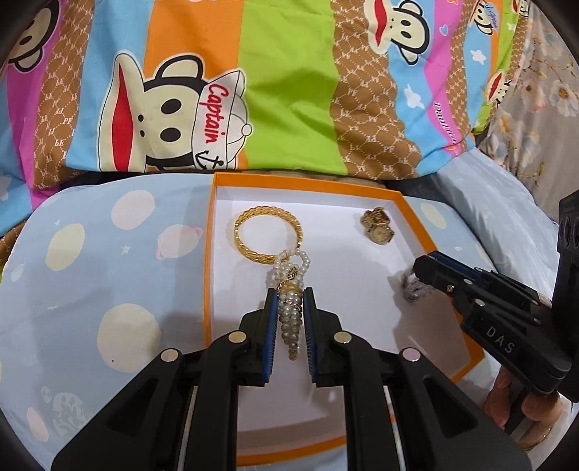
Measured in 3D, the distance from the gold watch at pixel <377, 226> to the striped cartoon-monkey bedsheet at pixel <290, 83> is 22.5 cm.
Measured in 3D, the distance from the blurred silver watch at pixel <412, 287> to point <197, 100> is 31.7 cm.
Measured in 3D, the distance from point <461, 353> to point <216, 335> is 21.9 cm.
